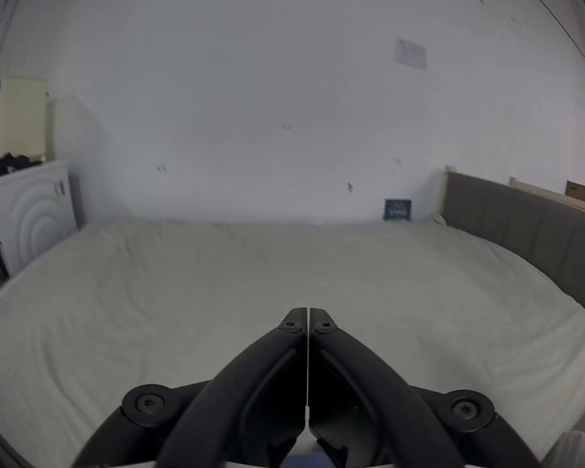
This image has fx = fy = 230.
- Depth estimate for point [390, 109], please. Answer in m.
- 1.026m
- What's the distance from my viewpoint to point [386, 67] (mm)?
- 934mm
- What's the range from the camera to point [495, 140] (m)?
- 1.121m
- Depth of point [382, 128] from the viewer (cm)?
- 106.3cm
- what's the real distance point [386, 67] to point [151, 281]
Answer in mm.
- 1404mm
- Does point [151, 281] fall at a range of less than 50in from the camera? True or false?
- true
